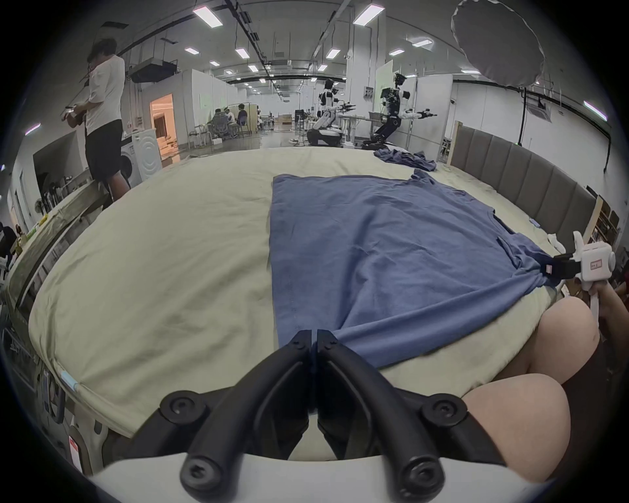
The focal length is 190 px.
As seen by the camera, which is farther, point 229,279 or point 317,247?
point 317,247

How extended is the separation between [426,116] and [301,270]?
3074mm

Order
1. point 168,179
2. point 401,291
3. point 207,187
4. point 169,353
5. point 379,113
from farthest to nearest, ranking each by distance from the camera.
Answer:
point 379,113 → point 168,179 → point 207,187 → point 401,291 → point 169,353

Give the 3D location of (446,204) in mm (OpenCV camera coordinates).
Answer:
(347, -127, 402)

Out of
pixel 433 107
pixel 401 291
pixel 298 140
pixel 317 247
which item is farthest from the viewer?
pixel 298 140

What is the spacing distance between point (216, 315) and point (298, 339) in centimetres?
10.9

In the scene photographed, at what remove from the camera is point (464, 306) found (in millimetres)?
161

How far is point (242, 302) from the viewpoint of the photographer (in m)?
0.175

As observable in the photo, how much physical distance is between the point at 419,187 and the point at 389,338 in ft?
1.635

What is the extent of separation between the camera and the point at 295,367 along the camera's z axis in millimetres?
76

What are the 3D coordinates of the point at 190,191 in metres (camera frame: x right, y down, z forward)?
(-0.339, -0.167, 0.421)

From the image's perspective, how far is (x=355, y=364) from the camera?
0.236 feet

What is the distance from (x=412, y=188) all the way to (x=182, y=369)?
1.973 feet

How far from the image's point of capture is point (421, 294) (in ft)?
0.614

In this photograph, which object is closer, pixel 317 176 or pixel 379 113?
pixel 317 176

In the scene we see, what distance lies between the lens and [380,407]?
51 millimetres

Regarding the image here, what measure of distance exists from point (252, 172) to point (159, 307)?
0.476m

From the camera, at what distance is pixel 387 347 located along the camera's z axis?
136 mm

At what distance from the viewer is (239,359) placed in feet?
0.429

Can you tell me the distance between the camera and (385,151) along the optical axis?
2.667 feet

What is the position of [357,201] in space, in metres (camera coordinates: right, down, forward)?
(0.083, -0.099, 0.348)

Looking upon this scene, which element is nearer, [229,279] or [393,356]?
[393,356]

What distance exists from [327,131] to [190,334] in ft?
14.202
